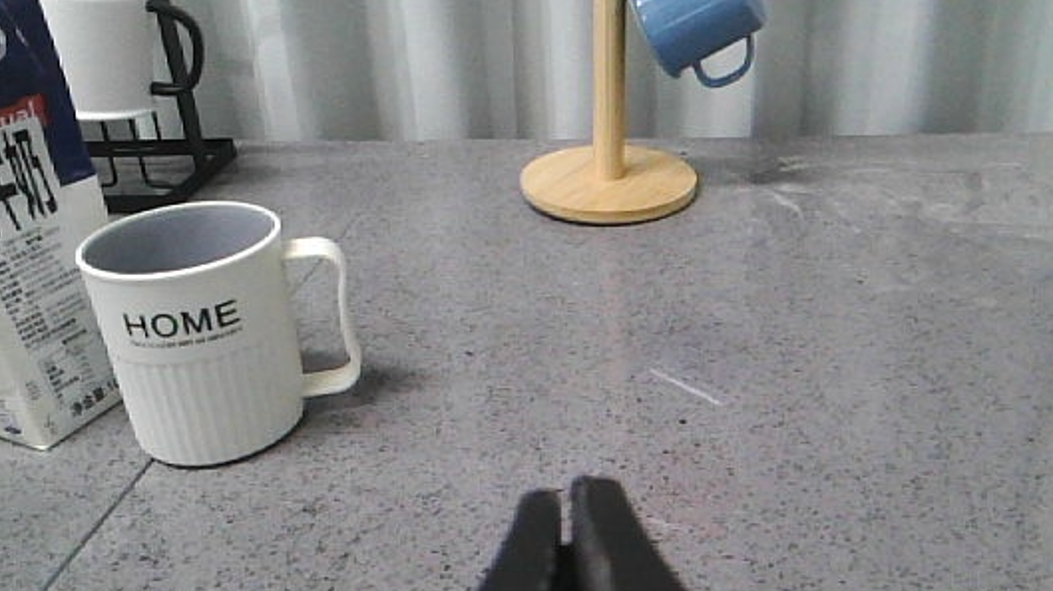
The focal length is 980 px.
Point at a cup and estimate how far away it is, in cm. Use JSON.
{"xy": [196, 339], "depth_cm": 40.3}
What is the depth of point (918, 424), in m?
0.436
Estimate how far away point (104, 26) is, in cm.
64.0
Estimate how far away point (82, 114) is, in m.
0.657
